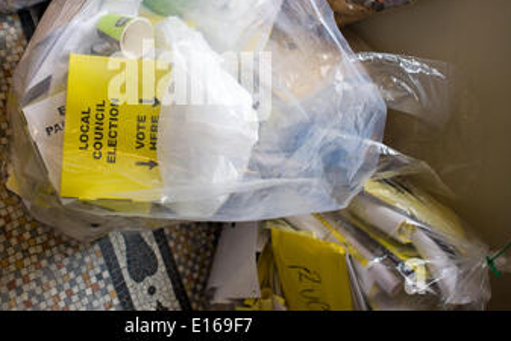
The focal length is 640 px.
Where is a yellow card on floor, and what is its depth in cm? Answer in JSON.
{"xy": [111, 128], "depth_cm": 94.2}
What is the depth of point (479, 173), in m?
1.23
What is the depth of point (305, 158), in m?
1.10
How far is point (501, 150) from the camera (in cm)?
118.5
